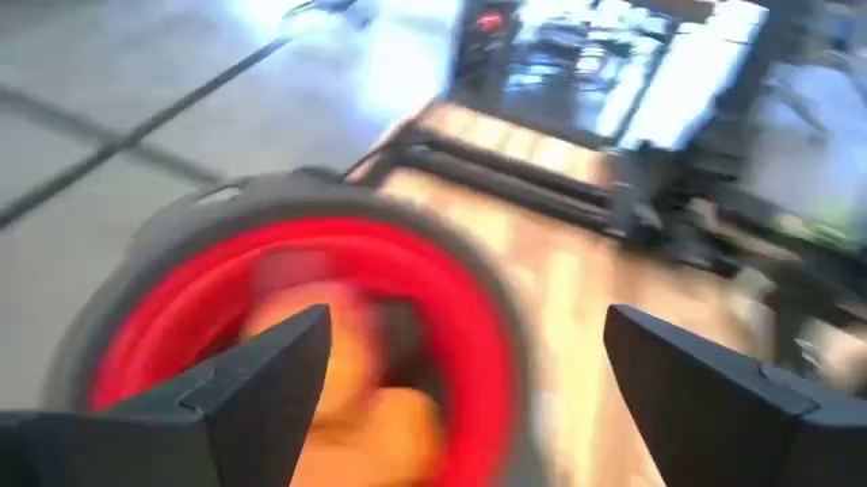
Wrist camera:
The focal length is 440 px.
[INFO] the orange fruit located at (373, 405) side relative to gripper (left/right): left
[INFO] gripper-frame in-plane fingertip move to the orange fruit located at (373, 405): 1.7 inches to the left and 3.7 inches down
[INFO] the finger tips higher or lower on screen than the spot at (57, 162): lower
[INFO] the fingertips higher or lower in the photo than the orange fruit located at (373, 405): higher
